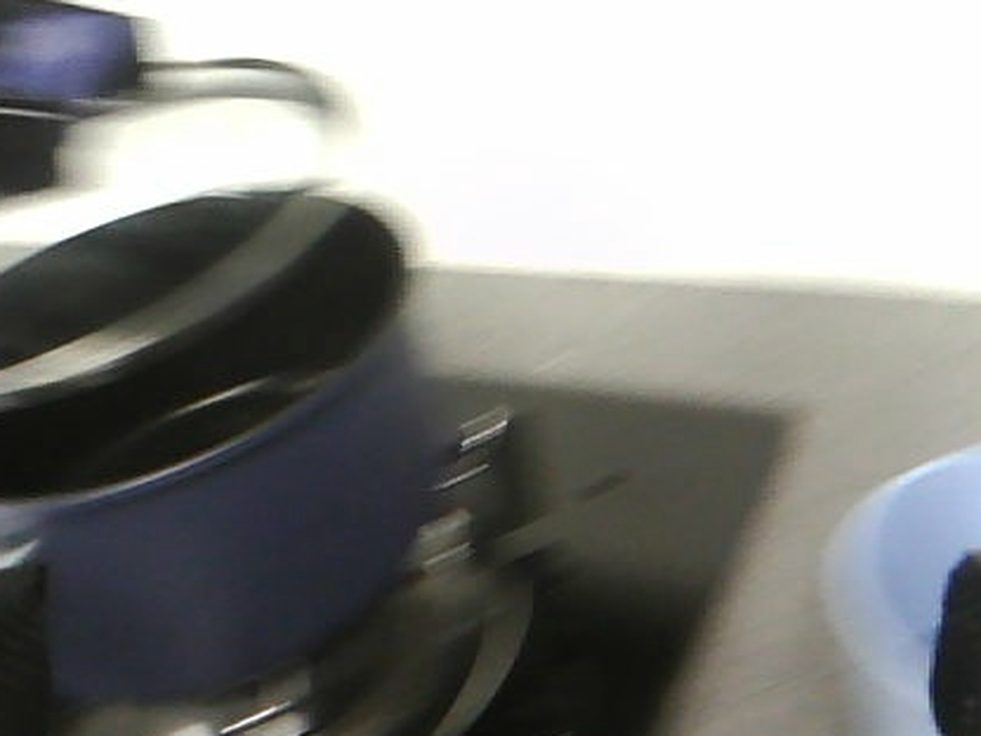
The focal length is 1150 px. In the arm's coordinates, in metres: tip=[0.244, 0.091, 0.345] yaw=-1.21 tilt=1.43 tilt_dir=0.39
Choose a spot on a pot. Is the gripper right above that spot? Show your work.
Pot: pixel (215, 498)
Spot straight below the gripper: below the picture
Offset right in the picture ≈ -0.090 m
Offset up in the picture ≈ 0.149 m
Picture right, in the arm's axes = (cos(yaw), sin(yaw)) = (cos(-1.21), sin(-1.21)) = (0.353, -0.936)
Picture up, in the arm's axes = (-sin(yaw), cos(yaw)) = (0.936, 0.353)
Move = offset right * picture right + offset up * picture up = -0.090 * (0.353, -0.936) + 0.149 * (0.936, 0.353) = (0.108, 0.137) m
Target = tip + move = (0.244, 0.091) + (0.108, 0.137) = (0.352, 0.228) m
Length of the move = sqrt(0.108^2 + 0.137^2) = 0.174 m
Lined up (within 0.02 m)? 0.174 >= 0.02, so no
